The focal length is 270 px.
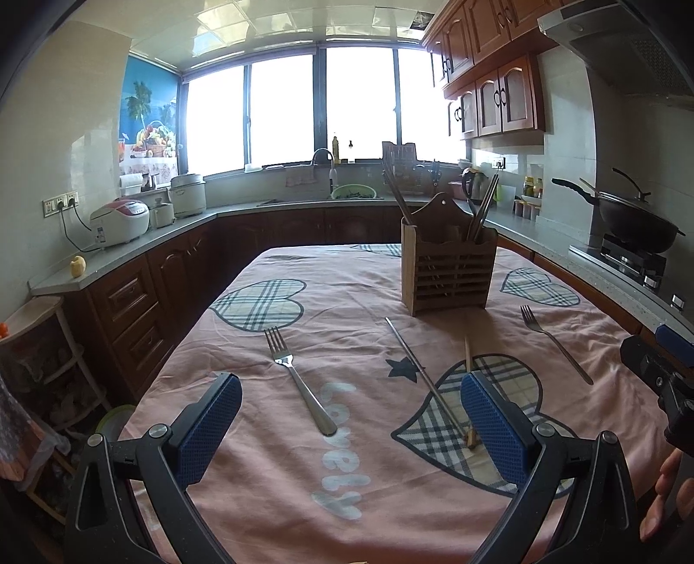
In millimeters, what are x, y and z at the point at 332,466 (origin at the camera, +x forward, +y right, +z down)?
(172, -13, 125)

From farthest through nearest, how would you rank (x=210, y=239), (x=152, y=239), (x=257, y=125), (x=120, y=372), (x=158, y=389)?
(x=257, y=125) → (x=210, y=239) → (x=152, y=239) → (x=120, y=372) → (x=158, y=389)

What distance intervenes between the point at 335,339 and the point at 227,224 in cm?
143.1

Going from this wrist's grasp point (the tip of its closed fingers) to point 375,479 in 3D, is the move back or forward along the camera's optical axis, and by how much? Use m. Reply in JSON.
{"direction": "forward", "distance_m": 0.029}

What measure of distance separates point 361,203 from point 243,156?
1206mm

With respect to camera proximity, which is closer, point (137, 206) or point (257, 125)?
point (137, 206)

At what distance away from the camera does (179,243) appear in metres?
1.035

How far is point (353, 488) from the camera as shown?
15.4cm

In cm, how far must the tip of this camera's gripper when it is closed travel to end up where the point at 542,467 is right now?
9.9

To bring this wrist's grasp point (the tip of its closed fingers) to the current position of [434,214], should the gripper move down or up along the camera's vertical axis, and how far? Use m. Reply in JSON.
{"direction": "up", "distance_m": 0.151}

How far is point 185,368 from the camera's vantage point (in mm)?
278

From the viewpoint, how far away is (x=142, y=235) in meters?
0.994

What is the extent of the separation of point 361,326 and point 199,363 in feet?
0.693

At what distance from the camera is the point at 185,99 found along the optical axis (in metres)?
1.547

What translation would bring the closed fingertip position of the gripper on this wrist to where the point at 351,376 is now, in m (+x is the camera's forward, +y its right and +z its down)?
(0.133, 0.002, 0.046)

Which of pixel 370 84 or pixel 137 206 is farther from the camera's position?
pixel 370 84

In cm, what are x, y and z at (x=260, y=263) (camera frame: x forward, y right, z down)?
(63.6, -21.6, -7.8)

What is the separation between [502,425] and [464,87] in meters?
2.269

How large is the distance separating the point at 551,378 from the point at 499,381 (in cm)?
6.3

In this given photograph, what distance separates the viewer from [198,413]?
0.072 m

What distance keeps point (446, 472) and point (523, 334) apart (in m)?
0.223

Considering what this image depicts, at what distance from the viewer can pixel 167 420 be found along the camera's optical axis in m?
0.203

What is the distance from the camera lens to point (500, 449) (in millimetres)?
64

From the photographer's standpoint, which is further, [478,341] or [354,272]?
[354,272]

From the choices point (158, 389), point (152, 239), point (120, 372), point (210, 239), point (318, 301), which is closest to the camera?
point (158, 389)

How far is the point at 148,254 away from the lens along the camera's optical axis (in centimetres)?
82.6

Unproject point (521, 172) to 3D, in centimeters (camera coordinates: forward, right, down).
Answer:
(141.3, 113.9, -81.6)
